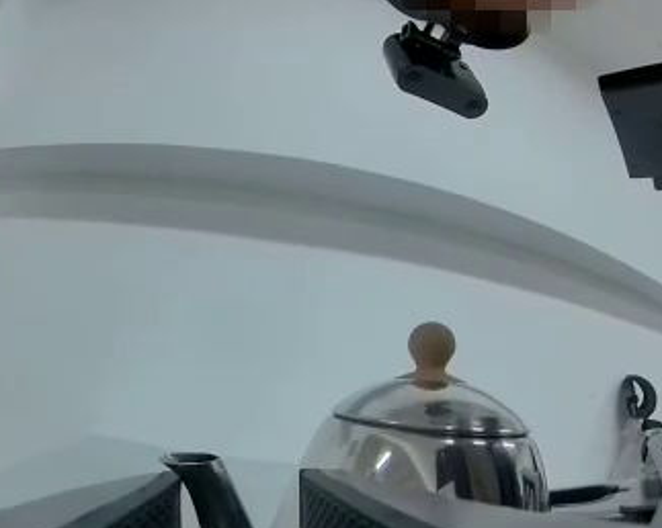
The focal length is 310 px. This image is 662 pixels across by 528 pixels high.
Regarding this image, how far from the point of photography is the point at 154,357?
63.4 cm

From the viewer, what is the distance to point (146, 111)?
69.1 centimetres

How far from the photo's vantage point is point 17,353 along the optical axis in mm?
517

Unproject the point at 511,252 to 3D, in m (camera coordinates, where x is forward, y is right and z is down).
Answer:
(1.057, 0.615, -0.054)

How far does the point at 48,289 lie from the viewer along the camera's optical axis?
1.971 ft

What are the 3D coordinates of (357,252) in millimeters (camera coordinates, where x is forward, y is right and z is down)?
(880, 73, -31)

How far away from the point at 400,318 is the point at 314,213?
14.55 inches

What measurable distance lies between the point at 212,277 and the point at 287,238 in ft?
0.747

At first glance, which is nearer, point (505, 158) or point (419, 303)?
point (419, 303)

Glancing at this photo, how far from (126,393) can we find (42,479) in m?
0.339

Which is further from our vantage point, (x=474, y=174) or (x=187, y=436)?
(x=474, y=174)

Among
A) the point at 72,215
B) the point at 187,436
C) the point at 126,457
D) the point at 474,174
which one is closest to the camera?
the point at 126,457

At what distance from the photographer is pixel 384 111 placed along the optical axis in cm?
89.6

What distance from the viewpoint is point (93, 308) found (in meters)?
0.625

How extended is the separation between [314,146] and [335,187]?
0.414 ft

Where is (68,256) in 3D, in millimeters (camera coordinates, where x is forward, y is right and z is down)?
(646, -688, -50)

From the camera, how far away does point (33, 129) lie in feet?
1.930

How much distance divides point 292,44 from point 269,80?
21.6cm

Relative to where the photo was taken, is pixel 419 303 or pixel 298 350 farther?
pixel 419 303

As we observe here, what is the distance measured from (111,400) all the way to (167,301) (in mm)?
287

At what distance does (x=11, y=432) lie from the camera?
1.440 ft

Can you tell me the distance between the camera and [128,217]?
729 mm

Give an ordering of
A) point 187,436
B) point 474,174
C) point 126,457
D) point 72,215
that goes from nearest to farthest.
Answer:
point 126,457, point 187,436, point 72,215, point 474,174
